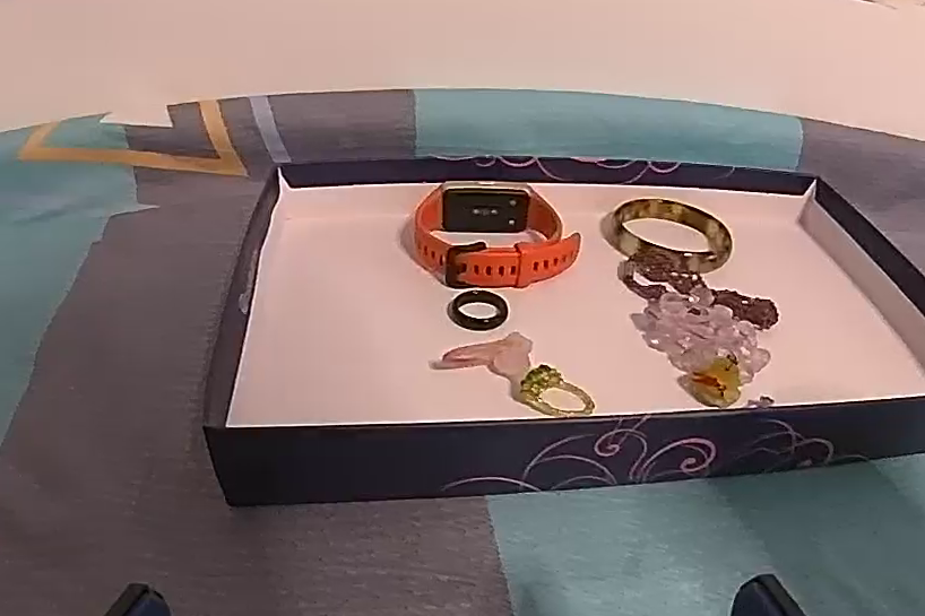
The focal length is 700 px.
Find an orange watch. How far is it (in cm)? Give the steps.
Location: (455, 208)
Edges: (413, 236), (580, 236)
Apparent size = 580 - 413 = 167 px
True size ≈ 7.2 cm
Distance = focal length × true size / apparent size = 700 × 7.2 / 167 = 30.2 cm
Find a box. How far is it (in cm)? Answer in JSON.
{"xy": [329, 401], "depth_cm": 23.3}
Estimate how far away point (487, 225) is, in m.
0.323
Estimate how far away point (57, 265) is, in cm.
30.5
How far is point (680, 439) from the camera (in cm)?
19.9
